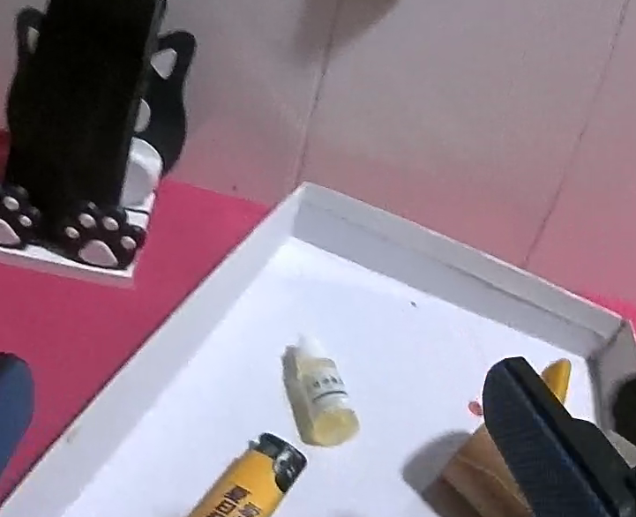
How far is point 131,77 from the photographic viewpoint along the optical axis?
281 mm

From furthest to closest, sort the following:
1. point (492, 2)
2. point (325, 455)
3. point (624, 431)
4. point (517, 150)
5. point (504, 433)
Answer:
point (517, 150)
point (492, 2)
point (325, 455)
point (624, 431)
point (504, 433)

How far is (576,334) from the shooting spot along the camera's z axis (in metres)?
0.342

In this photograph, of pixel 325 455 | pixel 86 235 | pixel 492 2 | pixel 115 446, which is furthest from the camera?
pixel 492 2

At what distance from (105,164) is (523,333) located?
0.285m

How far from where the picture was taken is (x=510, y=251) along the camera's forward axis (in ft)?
1.339

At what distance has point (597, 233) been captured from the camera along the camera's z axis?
39.6cm

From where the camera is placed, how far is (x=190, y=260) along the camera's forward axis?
321 millimetres

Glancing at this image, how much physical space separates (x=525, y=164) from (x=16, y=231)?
1.096ft

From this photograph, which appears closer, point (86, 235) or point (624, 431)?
point (624, 431)

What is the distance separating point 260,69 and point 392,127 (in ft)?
0.317

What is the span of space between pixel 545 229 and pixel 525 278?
0.255 ft

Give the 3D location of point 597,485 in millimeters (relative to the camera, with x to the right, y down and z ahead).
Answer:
(45, 37, 74)

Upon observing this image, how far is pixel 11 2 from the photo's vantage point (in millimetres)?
313

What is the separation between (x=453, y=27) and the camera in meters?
0.321

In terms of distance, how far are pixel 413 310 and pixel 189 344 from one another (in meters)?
0.150

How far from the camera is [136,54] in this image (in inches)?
11.02

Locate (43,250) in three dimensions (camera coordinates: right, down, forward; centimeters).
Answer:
(-15.1, -0.3, 27.4)

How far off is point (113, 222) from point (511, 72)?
267 mm

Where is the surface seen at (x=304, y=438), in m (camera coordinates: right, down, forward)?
(-0.005, 0.082, 0.239)

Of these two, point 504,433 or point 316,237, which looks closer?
point 504,433

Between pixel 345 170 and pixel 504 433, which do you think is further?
pixel 345 170

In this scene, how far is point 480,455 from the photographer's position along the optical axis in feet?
0.692
